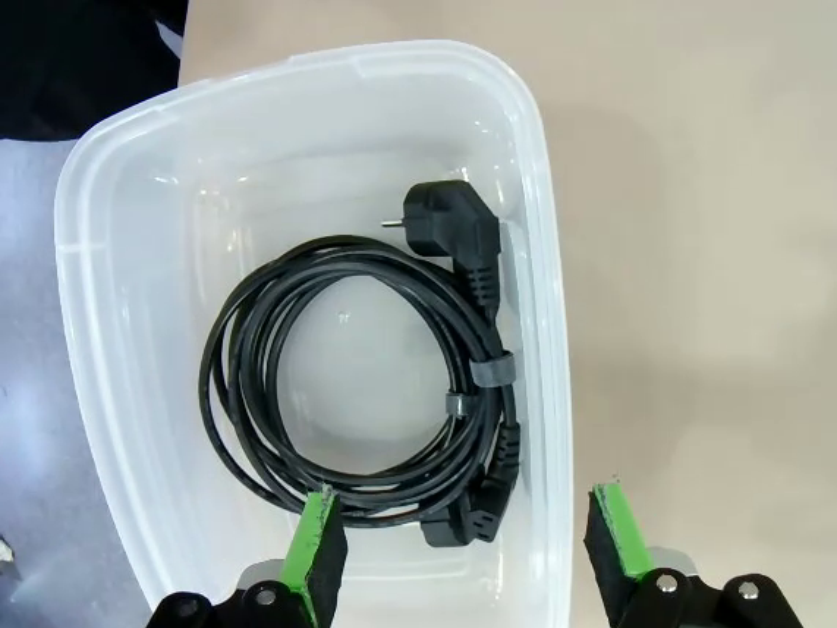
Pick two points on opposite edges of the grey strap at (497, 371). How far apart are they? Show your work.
Actual size ≈ 2.1 cm
Endpoints: (472, 377), (515, 368)
Size in the image = √((515 - 472)² + (377 - 368)²) = 44 px
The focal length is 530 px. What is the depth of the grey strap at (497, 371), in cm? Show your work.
Depth = focal length · actual size / size in the image = 530 · 2.1 / 44 = 25.3 cm
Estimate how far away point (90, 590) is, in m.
1.284
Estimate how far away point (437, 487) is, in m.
0.273
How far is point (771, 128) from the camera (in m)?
0.270
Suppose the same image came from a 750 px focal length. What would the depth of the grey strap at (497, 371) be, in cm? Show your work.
Depth = focal length · actual size / size in the image = 750 · 2.1 / 44 = 35.8 cm
